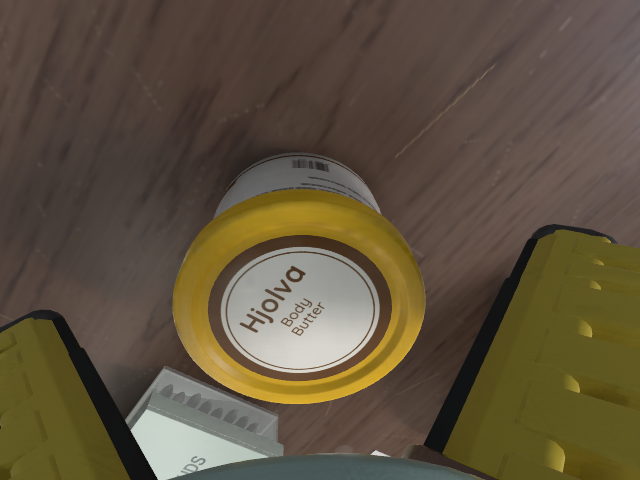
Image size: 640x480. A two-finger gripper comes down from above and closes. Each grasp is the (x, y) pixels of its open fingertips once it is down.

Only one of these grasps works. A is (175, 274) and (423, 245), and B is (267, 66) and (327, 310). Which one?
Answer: A

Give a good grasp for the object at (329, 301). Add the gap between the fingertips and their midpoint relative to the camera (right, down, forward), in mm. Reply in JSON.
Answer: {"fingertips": [[163, 260], [431, 252]], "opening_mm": 90, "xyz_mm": [-7, 5, 151]}

